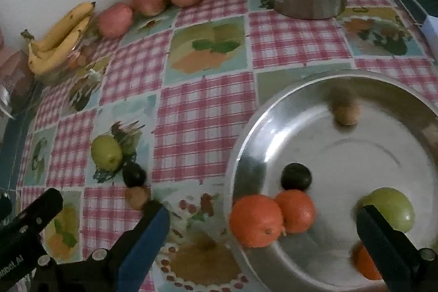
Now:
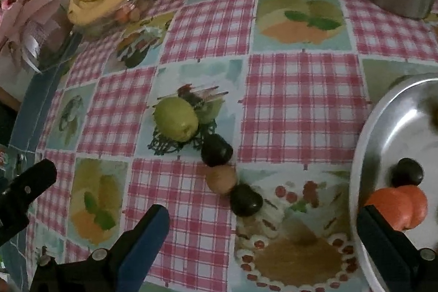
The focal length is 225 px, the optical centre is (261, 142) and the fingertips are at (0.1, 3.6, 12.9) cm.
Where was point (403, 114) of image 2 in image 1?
[294, 119]
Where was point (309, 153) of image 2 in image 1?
[204, 169]
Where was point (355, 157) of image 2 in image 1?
[227, 170]
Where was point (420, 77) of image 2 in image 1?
[310, 79]
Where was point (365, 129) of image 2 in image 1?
[238, 142]
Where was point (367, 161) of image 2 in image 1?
[244, 172]
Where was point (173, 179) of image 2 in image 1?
[110, 201]
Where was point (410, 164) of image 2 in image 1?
[295, 169]
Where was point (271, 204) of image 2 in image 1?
[177, 215]
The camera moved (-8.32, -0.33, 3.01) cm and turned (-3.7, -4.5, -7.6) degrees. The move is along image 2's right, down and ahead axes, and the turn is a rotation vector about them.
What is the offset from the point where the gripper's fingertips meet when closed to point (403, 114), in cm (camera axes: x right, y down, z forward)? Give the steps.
In image 1: (294, 119)
Lens distortion: too large to triangulate
Depth by eye ≈ 17.9 cm
Right of the camera ≈ 13.2 cm
Down from the camera ≈ -2.6 cm
Offset = (right, down, depth) - fingertips = (13.2, -2.6, 17.9) - (0.1, 3.6, 12.9) = (13.1, -6.2, 5.0) cm
If I closed now, would that point be between the fingertips? no
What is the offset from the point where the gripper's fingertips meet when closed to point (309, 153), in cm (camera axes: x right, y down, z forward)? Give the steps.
In image 1: (204, 169)
Lens distortion: small
Corrected for the turn = (204, 169) rotated by (3.7, 4.5, 7.6) degrees = (221, 148)
Parallax in x = 221 - 309 = -88 px
Pixels from centre = 221 - 261 = -40 px
Depth = (focal length × move right - pixels from centre × move ahead) / parallax = (225 × (-8.32) - (-40) × 3.01) / (-88) = (-1872 - (-120.4)) / (-88) = -1751.6 / (-88) = 19.9 cm
Right of the camera = (x - centre x) × depth / focal length = (309 - 261) × 19.9 / 225 = 4.2 cm
Down from the camera = (y - centre y) × depth / focal length = (153 - 142) × 19.9 / 225 = 1.0 cm
Offset = (right, down, depth) - fingertips = (4.2, 1.0, 19.9) - (0.1, 3.6, 12.9) = (4.1, -2.6, 7.0) cm
If I closed now, would that point be between the fingertips? no
